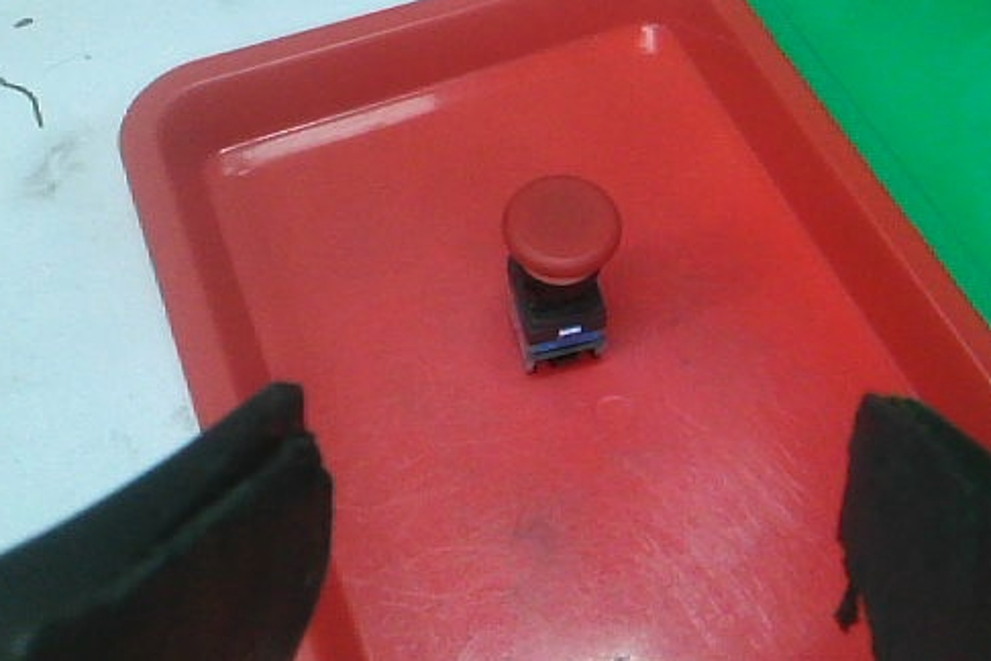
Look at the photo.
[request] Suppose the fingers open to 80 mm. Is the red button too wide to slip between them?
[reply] No
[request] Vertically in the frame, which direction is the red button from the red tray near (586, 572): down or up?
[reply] up
